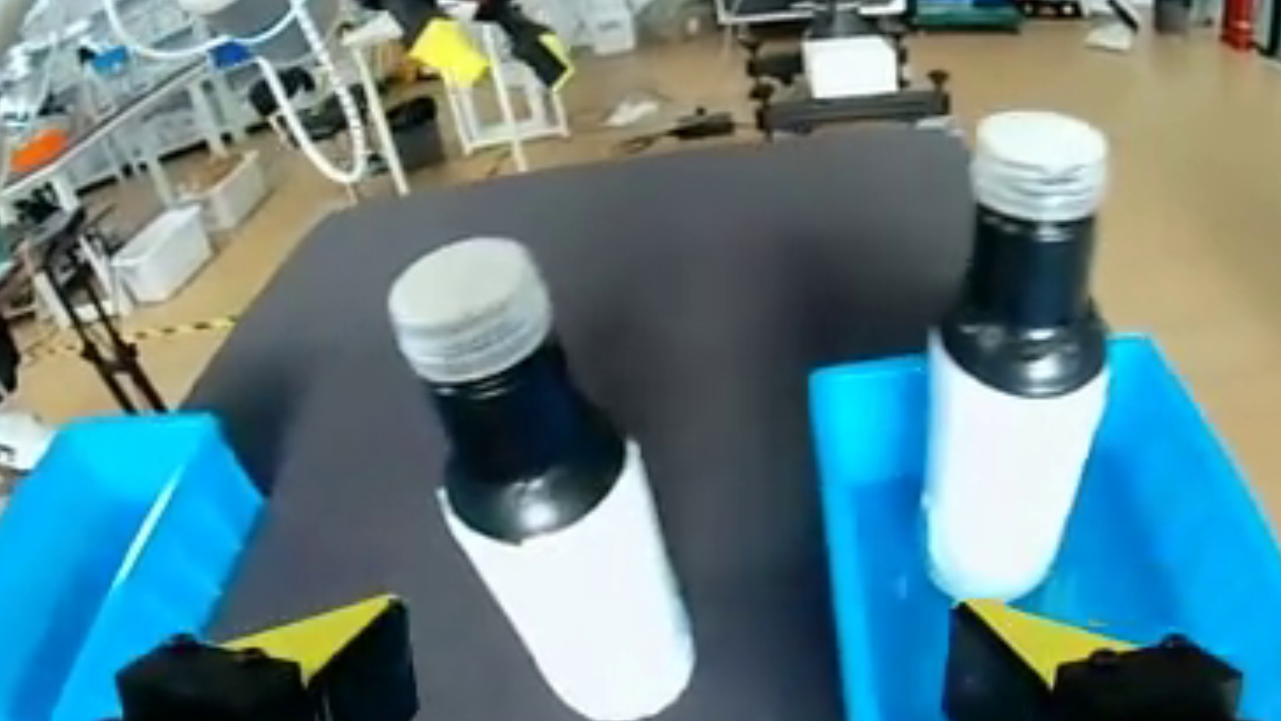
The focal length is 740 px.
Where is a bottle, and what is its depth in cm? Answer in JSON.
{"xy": [547, 495], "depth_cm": 20.3}
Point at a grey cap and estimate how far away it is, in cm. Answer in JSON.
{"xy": [467, 306], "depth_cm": 17.2}
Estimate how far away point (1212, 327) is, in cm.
152.8
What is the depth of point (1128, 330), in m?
1.578
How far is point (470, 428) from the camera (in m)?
0.189
